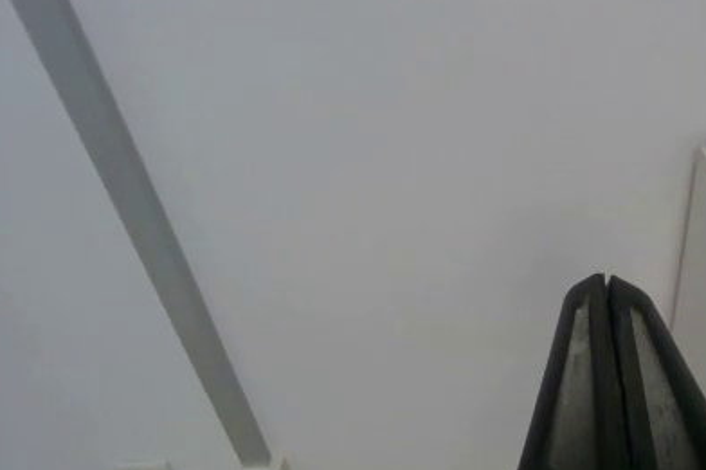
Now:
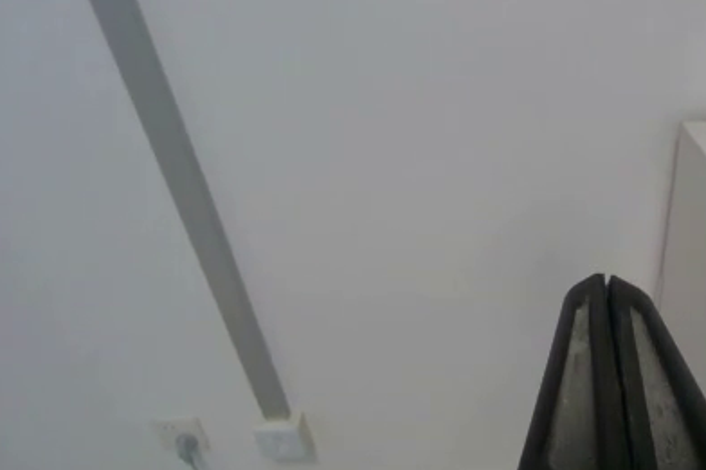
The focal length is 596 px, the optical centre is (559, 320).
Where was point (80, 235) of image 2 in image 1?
[26, 274]
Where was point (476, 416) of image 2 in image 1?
[471, 459]
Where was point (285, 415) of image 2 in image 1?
[265, 460]
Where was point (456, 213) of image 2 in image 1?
[446, 247]
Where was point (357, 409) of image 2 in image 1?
[342, 453]
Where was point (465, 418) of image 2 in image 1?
[460, 461]
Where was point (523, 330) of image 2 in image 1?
[521, 370]
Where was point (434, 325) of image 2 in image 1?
[424, 365]
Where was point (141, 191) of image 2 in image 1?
[92, 227]
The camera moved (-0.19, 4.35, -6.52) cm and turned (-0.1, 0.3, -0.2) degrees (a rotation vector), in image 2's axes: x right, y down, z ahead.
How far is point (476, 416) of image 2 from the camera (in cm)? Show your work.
Match in image 1: (471, 459)
Lens distortion: small
With the camera's turn undone = (471, 459) rotated by (0.1, -0.3, 0.2) degrees = (467, 458)
Shift in y = 458 - 416 = 42 px
Pixels from centre = 458 - 320 = 138 px
Depth = (focal length * move down - pixels from centre * move ahead) / shift = (596 * 4.35 - 138 * (-6.52)) / 42 = (2592.6 - (-899.76)) / 42 = 3492.36 / 42 = 83.2 cm
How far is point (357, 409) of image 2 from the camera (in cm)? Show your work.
Match in image 1: (342, 453)
Lens distortion: small
With the camera's turn undone = (342, 453) rotated by (0.1, -0.3, 0.2) degrees = (338, 451)
Shift in y = 451 - 409 = 42 px
Pixels from centre = 451 - 320 = 131 px
Depth = (focal length * move down - pixels from centre * move ahead) / shift = (596 * 4.35 - 131 * (-6.52)) / 42 = (2592.6 - (-854.12)) / 42 = 3446.72 / 42 = 82.1 cm
